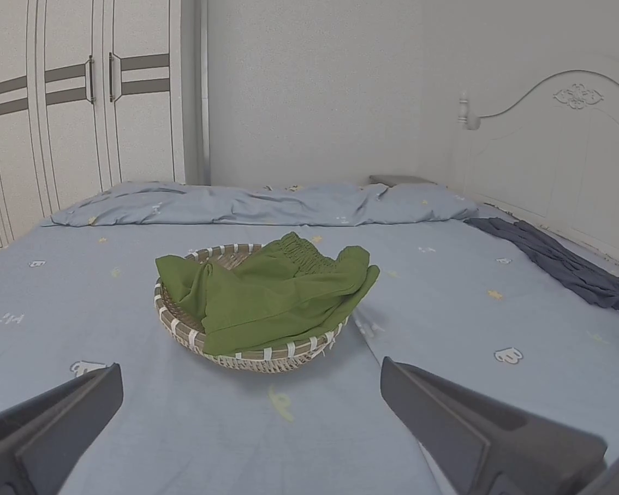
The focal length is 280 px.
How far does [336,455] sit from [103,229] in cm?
86.9

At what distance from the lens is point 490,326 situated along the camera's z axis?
0.47 m

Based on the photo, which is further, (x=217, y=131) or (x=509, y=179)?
(x=217, y=131)

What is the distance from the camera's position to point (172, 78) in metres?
1.07

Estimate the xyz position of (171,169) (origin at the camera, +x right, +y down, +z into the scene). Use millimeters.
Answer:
(-666, -383, 1242)

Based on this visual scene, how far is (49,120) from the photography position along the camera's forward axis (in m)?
0.96

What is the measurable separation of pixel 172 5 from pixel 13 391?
152.6cm

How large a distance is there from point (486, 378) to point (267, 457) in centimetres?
30.3

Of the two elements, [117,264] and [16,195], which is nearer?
[117,264]

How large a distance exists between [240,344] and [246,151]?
1707mm

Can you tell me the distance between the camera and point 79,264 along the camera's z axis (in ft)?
1.70

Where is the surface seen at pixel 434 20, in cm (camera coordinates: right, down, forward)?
(93.3, -150.9, 155.7)

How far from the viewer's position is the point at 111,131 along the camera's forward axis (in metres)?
1.08

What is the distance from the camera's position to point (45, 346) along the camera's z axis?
289mm

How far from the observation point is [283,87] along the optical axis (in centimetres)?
166.5

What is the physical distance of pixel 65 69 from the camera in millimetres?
888

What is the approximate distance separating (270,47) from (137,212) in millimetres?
1420

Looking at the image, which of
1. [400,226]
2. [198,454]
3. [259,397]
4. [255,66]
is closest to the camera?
[198,454]

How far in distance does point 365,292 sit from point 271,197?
65.3 centimetres

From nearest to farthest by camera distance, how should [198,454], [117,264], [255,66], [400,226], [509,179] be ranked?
[198,454]
[117,264]
[400,226]
[509,179]
[255,66]

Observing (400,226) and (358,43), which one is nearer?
(400,226)

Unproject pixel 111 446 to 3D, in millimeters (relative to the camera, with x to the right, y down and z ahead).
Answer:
(-184, 205, 204)

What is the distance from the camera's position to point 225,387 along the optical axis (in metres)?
0.31
